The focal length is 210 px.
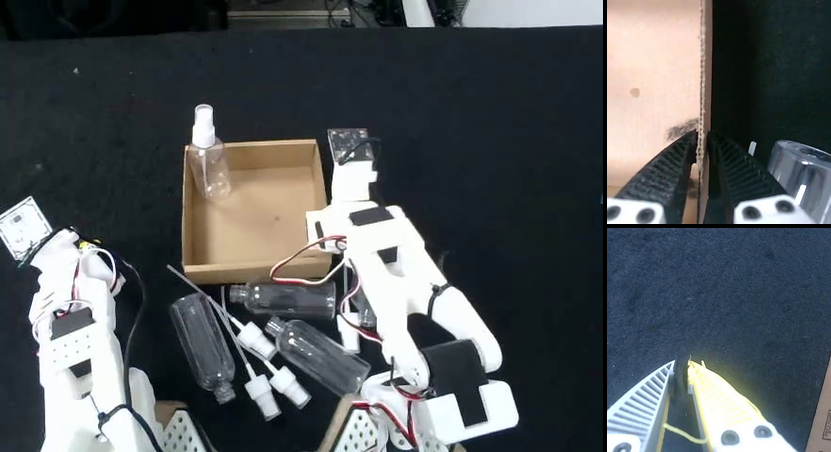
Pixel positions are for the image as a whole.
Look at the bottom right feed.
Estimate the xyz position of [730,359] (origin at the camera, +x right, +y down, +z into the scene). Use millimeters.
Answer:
(10, 16, 179)

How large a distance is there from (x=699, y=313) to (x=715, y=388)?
0.09m

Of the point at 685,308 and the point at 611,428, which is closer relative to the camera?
the point at 611,428

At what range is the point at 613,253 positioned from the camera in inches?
7.28

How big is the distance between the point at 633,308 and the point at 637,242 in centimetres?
7.1

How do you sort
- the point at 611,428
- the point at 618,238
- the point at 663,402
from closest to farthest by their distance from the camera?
the point at 611,428
the point at 663,402
the point at 618,238

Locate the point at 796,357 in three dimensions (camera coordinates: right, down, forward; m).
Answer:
(0.068, 0.016, 0.195)

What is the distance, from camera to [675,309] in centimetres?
18.2

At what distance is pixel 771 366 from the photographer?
0.611 ft

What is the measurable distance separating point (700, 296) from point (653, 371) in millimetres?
79

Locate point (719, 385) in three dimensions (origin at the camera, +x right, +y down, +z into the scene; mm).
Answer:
(0, 23, 107)

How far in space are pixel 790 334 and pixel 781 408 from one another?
0.222 feet

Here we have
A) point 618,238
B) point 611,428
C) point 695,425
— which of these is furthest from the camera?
point 618,238

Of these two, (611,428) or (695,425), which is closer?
(611,428)

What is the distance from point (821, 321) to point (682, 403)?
6.12 inches

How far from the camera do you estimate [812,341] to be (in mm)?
206

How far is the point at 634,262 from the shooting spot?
0.19 m

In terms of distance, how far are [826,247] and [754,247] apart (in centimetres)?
9.2

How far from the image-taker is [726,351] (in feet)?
0.59

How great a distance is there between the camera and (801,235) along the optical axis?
0.835 feet

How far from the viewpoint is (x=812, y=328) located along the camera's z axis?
0.21 meters

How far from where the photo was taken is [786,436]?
0.17 metres
